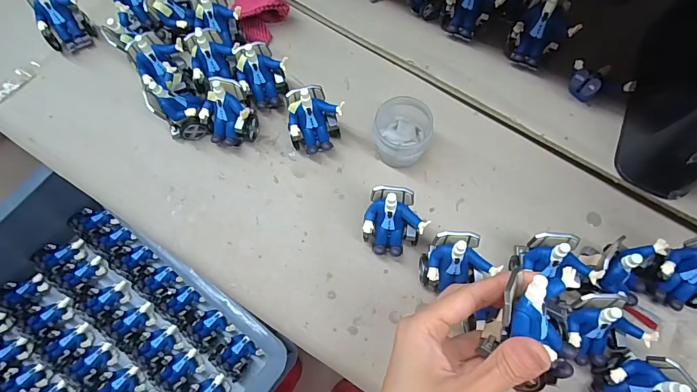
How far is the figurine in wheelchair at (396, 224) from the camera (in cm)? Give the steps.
Endpoints: (396, 187), (396, 257)
Real size ≈ 5.9 cm
Apparent size = 257 - 187 = 70 px
Focal length ≈ 390 px
Depth = focal length * real size / apparent size = 390 * 5.9 / 70 = 32.9 cm
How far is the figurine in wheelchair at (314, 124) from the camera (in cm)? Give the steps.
Endpoints: (314, 85), (314, 154)
Real size ≈ 6.5 cm
Apparent size = 154 - 85 = 69 px
Depth = focal length * real size / apparent size = 390 * 6.5 / 69 = 36.7 cm
